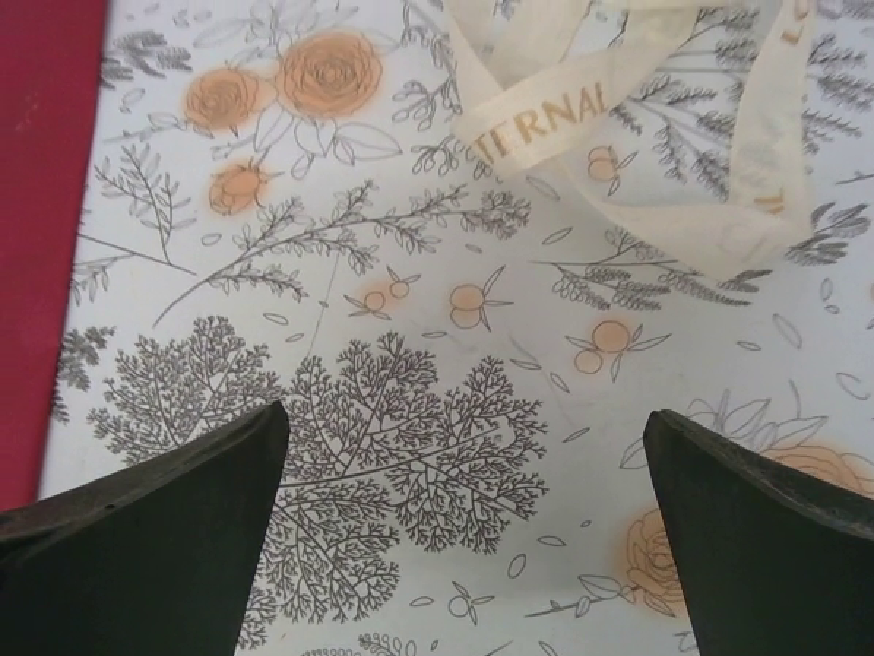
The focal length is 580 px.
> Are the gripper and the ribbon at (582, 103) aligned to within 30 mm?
Nope.
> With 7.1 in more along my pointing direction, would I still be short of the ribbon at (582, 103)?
Nope.
